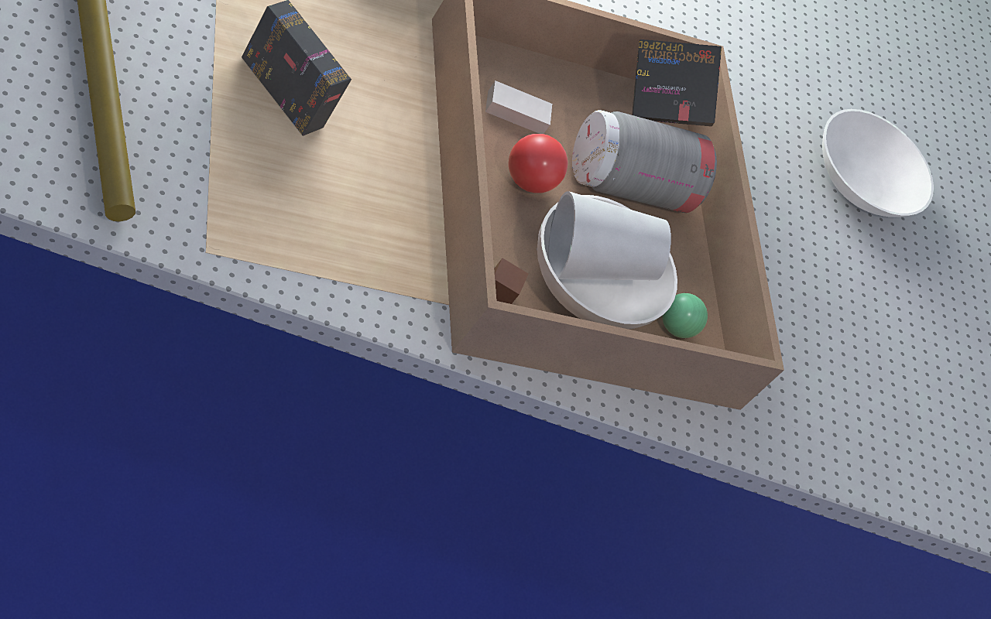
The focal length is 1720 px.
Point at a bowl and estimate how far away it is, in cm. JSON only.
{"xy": [876, 164], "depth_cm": 191.8}
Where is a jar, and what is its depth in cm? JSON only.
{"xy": [644, 161], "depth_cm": 164.7}
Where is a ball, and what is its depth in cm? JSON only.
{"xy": [685, 316], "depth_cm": 160.5}
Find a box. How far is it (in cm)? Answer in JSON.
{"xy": [296, 67], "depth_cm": 153.9}
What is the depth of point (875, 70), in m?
2.026
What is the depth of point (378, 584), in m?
2.067
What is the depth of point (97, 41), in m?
1.492
